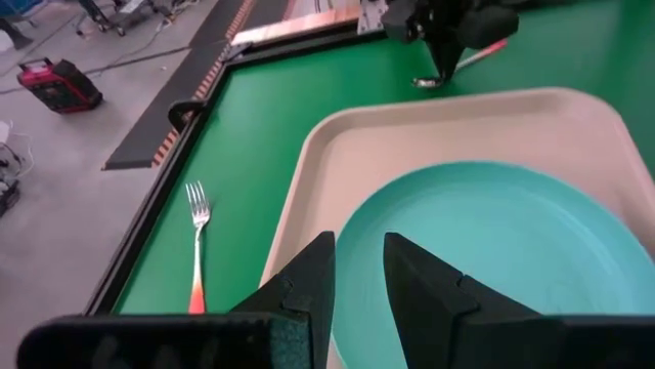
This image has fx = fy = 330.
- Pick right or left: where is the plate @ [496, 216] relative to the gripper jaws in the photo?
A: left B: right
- B: right
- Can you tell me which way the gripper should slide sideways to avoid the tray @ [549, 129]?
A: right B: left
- B: left
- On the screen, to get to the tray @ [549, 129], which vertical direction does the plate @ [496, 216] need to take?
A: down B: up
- B: up
